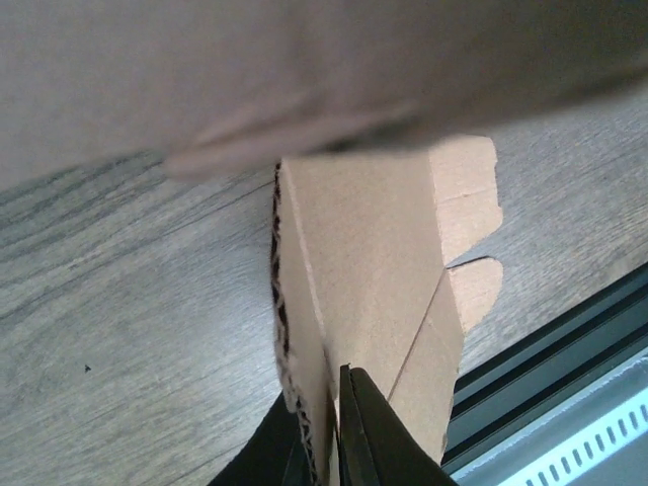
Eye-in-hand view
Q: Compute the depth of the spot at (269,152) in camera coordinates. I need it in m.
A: around 0.229 m
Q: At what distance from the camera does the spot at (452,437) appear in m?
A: around 0.281 m
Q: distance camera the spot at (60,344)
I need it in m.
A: around 0.219 m
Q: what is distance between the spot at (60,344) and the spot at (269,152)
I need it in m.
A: around 0.159 m
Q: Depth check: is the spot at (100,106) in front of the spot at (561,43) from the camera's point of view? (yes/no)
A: yes
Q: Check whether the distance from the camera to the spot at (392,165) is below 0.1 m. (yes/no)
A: no
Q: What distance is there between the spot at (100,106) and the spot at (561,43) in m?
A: around 0.267 m
